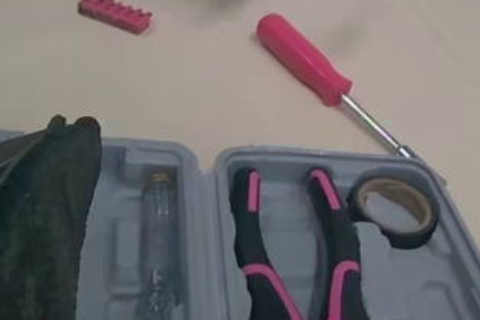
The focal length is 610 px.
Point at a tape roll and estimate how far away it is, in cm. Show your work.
Location: (396, 192)
Edges: (358, 183), (430, 235)
Span in pixels = sqrt((430 - 358)^2 + (235 - 183)^2) = 89 px
Actual span: about 4.2 cm
Depth = focal length * actual span / span in pixels = 610 * 4.2 / 89 = 28.8 cm
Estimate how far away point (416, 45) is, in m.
0.476
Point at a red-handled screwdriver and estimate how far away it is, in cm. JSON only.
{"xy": [294, 51], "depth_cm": 40.2}
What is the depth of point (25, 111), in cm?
31.2
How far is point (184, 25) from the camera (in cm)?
41.8
